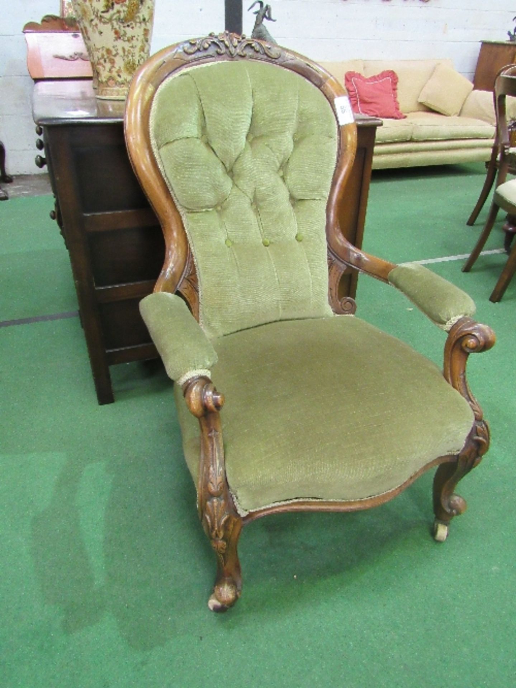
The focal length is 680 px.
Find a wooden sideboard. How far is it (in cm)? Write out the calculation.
Position in the image: (126, 221)
Edges: (38, 163), (355, 292)
Size in the image = √((355 − 38)² + (292 − 163)²) = 342 px
True size ≈ 88.9 cm
Distance = focal length × true size / size in the image = 680 × 88.9 / 342 = 176.8 cm
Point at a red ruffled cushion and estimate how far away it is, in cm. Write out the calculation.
Position in the image: (374, 94)
Edges: (344, 79), (406, 115)
Size in the image = √((406 − 344)² + (115 − 79)²) = 72 px
True size ≈ 42.6 cm
Distance = focal length × true size / size in the image = 680 × 42.6 / 72 = 402.3 cm
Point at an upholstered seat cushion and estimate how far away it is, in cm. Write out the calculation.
Position in the image: (325, 412)
Edges: (180, 415), (470, 409)
Size in the image = √((470 − 180)² + (415 − 409)²) = 290 px
True size ≈ 56.3 cm
Distance = focal length × true size / size in the image = 680 × 56.3 / 290 = 132.0 cm
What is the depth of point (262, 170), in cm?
156.7
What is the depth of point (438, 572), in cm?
148.8
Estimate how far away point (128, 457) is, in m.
1.759
